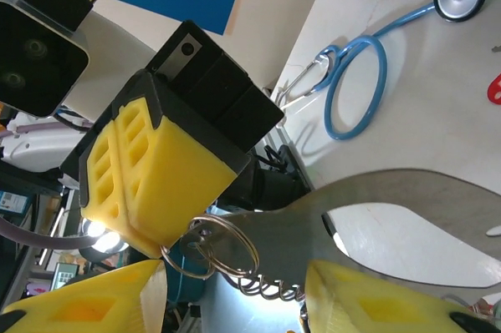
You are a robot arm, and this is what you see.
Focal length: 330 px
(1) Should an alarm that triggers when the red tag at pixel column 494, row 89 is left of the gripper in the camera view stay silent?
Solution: yes
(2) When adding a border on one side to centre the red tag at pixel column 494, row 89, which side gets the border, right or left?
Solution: right
